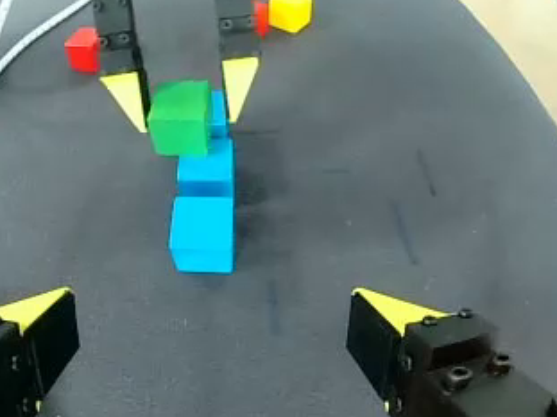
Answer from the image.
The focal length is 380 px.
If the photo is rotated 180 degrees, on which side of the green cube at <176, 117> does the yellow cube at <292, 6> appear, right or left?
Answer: Left.
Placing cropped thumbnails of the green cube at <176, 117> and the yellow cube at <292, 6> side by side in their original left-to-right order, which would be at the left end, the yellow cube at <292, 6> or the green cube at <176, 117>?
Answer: The green cube.
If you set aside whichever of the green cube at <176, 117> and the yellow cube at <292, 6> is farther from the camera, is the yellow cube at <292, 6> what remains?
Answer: No.
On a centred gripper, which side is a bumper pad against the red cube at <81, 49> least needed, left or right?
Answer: Right.
